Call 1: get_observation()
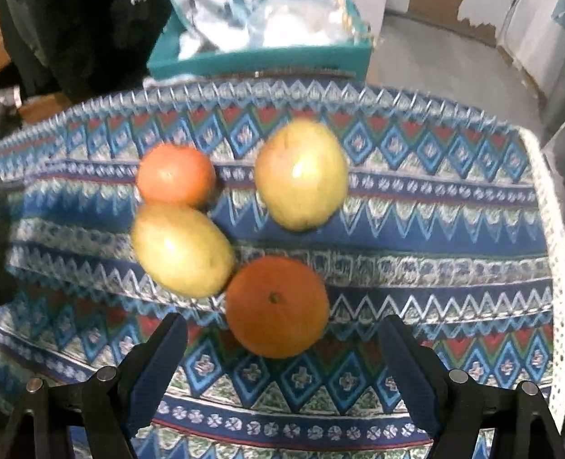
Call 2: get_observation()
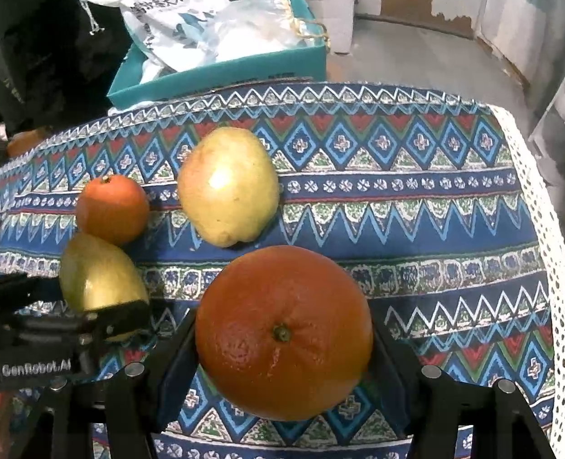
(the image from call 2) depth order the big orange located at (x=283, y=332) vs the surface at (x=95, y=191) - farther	surface at (x=95, y=191)
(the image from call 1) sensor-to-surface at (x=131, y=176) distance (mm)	253
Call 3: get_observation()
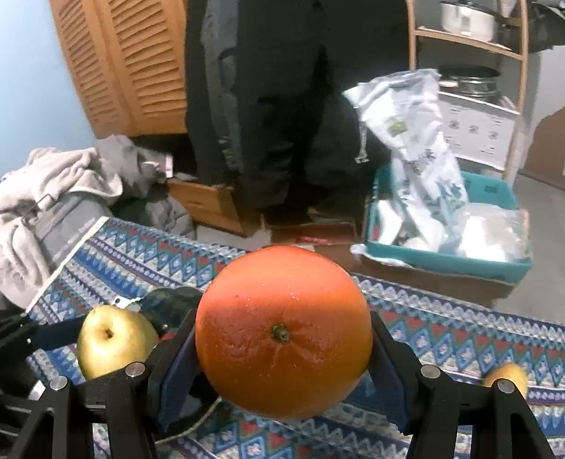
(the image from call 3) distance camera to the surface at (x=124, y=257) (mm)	525
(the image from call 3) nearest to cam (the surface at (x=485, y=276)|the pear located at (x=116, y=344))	pear located at (x=116, y=344)
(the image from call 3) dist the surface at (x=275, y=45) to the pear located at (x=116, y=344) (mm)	513
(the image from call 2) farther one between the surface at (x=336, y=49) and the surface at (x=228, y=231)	surface at (x=336, y=49)
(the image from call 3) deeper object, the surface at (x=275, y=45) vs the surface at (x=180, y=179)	surface at (x=180, y=179)
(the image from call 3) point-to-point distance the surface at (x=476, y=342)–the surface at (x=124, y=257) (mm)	653
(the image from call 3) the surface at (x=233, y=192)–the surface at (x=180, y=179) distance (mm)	276
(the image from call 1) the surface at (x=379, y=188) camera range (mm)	238
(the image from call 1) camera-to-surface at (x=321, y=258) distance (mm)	219
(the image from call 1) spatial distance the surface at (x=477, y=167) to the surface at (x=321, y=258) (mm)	190
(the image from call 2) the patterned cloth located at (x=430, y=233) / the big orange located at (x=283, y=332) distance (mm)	166
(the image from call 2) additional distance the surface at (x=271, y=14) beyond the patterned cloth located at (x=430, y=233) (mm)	131
